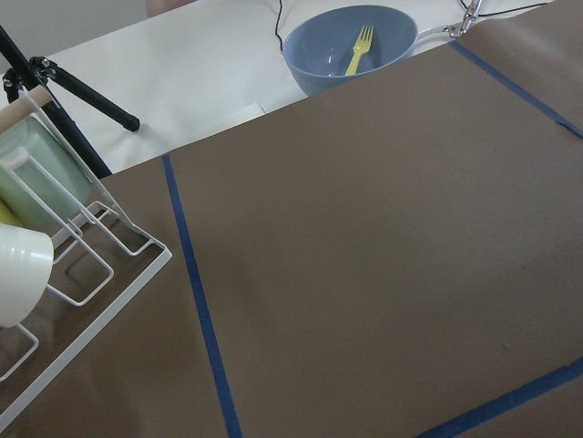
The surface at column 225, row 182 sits 0.469 m from the camera.
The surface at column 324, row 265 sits 0.380 m from the camera.
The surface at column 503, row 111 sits 0.454 m from the camera.
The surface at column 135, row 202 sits 0.477 m from the camera.
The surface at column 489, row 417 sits 0.282 m from the camera.
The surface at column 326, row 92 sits 0.534 m from the camera.
